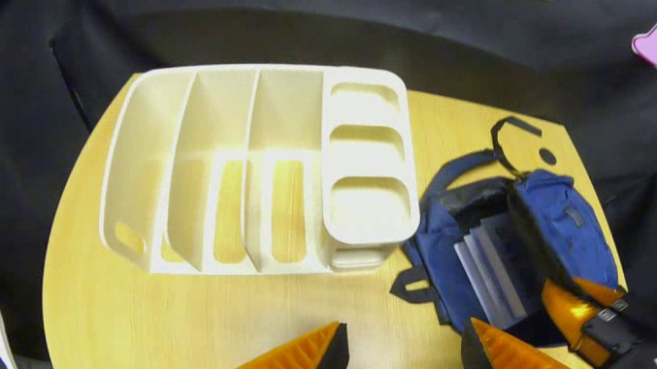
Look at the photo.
**Question:** I'm wondering how far the point at (368,218) is from the point at (348,181). (Unit: mm) Tell me briefly.
**Answer:** ~51 mm

**Question:** i need the depth for the point at (213,140)
(Unit: mm) Tell me briefly.
**Answer:** 482 mm or so.

**Question:** what is distance of the point at (149,240) to the camera
(Unit: mm) Tell me briefly.
**Answer:** I'd say 406 mm.

**Question:** Range to the point at (348,181) in mm? Tell me briefly.
**Answer:** Around 334 mm.

**Question:** How far is the point at (368,218) from where the picture was taken in mm? Tell me briefly.
**Answer:** Depth: 315 mm.

**Question:** how much farther is the point at (543,145) compared to the point at (334,191)
(Unit: mm) Tell me briefly.
**Answer:** It's 289 mm deeper.

